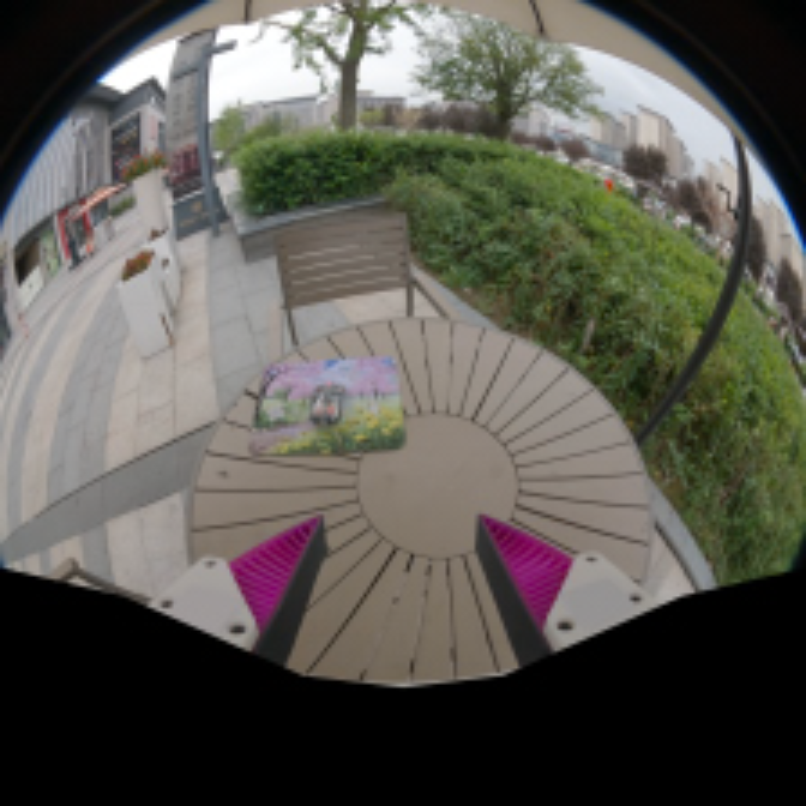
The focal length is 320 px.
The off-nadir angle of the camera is 40 deg.
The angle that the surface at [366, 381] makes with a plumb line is 89 deg.
